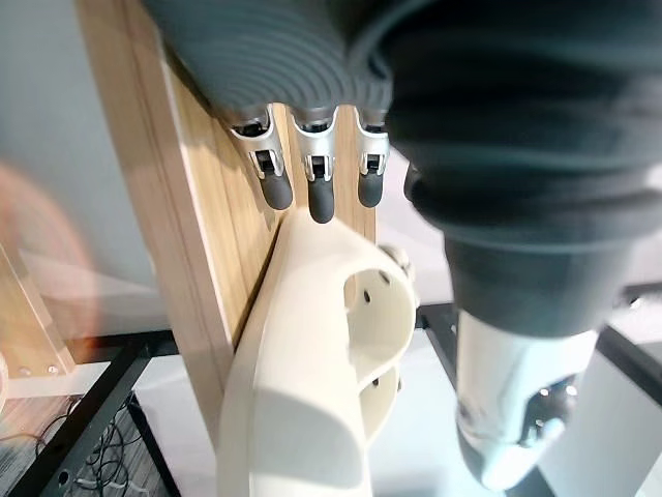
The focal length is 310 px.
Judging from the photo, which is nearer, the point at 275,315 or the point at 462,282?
the point at 462,282

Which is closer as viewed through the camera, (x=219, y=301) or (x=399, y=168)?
(x=219, y=301)

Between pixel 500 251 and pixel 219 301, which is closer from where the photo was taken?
pixel 500 251

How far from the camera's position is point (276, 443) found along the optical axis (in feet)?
0.232

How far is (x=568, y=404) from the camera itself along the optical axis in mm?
72

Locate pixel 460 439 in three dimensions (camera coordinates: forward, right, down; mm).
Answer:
(99, 39, 58)

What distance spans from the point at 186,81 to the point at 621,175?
0.271 ft

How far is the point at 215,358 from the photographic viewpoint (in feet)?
0.291

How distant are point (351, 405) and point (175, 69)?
92 millimetres

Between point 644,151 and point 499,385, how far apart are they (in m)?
0.054

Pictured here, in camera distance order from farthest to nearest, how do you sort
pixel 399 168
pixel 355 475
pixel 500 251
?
1. pixel 399 168
2. pixel 355 475
3. pixel 500 251

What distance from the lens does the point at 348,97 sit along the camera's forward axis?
7.2 centimetres

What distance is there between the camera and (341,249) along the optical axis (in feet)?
0.468

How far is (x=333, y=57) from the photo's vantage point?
2.36 inches

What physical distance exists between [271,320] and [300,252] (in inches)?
1.72

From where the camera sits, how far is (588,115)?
0.043 meters

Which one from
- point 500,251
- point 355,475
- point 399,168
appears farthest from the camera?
point 399,168

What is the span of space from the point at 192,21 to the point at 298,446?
0.087 meters

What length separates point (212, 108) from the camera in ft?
0.261

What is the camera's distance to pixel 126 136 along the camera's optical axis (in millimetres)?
62

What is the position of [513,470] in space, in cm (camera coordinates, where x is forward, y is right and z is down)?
(8.7, 4.9, 5.9)

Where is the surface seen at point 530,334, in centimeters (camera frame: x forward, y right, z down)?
(6.2, 3.8, 1.5)

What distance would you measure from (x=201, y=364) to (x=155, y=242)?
3.7cm
